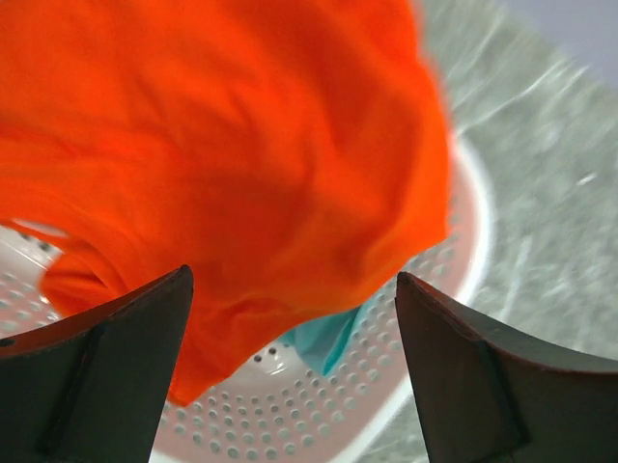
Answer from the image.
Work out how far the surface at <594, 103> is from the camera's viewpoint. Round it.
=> Approximately 14 inches
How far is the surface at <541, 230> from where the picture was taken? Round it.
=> Approximately 14 inches
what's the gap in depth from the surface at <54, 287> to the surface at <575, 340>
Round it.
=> Approximately 7 inches
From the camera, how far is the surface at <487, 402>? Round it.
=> Approximately 3 inches
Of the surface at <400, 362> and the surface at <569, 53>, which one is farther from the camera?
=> The surface at <569, 53>
